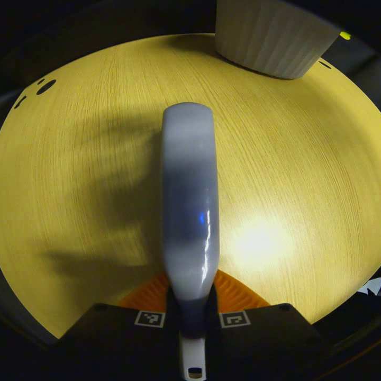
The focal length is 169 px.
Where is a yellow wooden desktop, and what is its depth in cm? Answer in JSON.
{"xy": [304, 158], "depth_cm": 17.3}
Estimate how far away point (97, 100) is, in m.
0.17
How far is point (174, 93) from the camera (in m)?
0.18
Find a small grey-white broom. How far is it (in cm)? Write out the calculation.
Pixel: (190, 201)
Opposite edges: (162, 242), (219, 241)
Span in pixels = √((219 − 162)² + (242 − 241)²) = 57 px
Real span ≈ 3.9 cm
Distance = focal length × real span ÷ span in pixels = 169 × 3.9 ÷ 57 = 11.6 cm
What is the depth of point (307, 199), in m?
0.17
